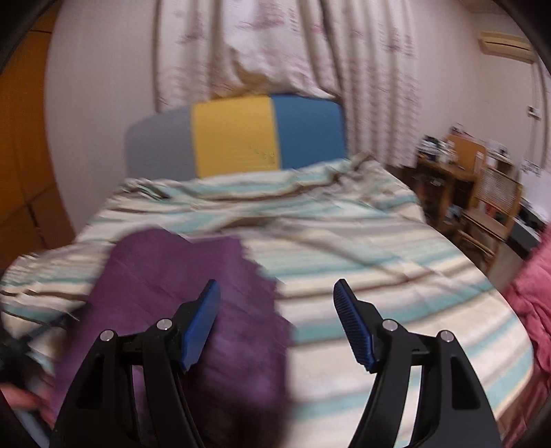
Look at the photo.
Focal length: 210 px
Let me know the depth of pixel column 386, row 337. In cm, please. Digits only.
6.5
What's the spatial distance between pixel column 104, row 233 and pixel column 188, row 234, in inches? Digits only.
12.5
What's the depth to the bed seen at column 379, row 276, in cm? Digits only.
32.3
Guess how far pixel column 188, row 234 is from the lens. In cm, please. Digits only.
48.5
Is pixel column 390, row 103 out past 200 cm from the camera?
No.
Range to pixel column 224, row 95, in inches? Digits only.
35.6
